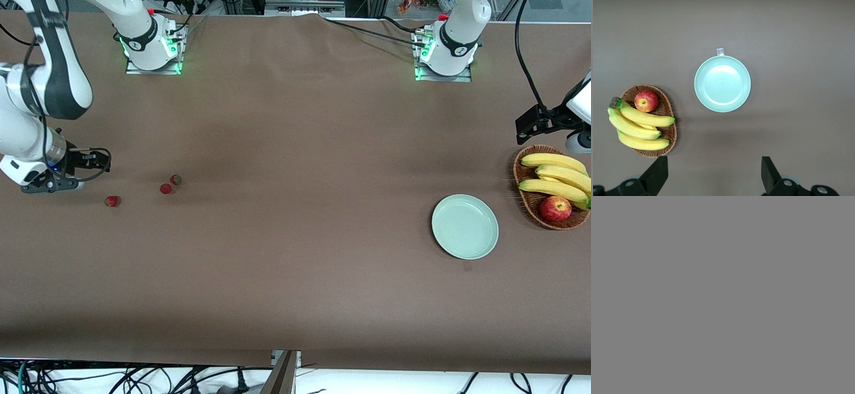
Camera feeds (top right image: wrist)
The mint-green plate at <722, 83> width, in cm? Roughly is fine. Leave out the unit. 20
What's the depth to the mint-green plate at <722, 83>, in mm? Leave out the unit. 569
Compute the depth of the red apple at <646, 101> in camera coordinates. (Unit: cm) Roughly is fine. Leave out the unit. 53
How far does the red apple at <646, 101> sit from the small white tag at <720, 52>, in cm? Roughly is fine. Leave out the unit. 31
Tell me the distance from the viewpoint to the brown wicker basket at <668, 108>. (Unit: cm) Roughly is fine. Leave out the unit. 57
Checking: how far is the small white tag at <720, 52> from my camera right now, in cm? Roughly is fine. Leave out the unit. 56
